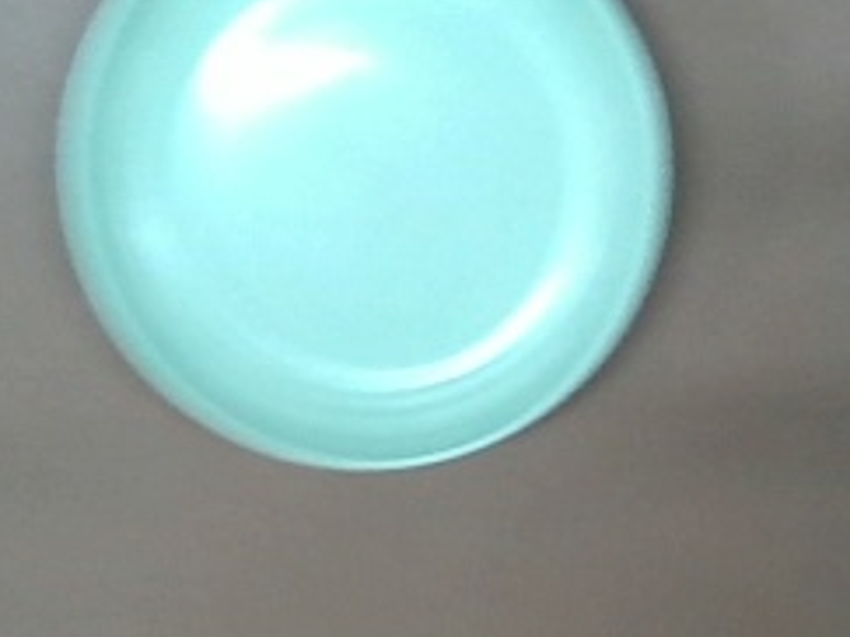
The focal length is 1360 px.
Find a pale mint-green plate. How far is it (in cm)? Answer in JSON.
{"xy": [365, 138], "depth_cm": 46.7}
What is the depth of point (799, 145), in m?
0.46
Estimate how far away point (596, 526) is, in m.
0.50
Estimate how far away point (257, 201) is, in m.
0.47
